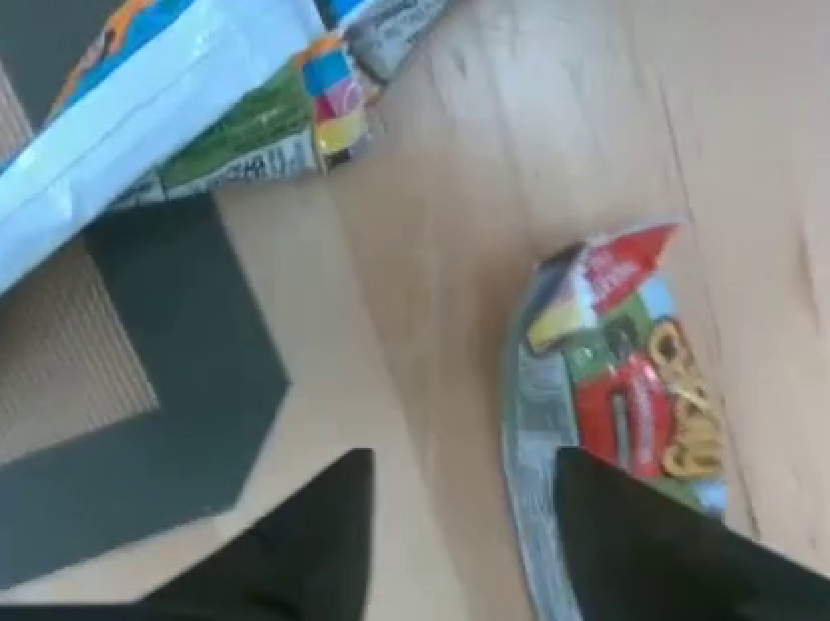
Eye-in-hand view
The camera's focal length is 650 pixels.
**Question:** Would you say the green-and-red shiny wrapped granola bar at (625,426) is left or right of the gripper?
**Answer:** Right

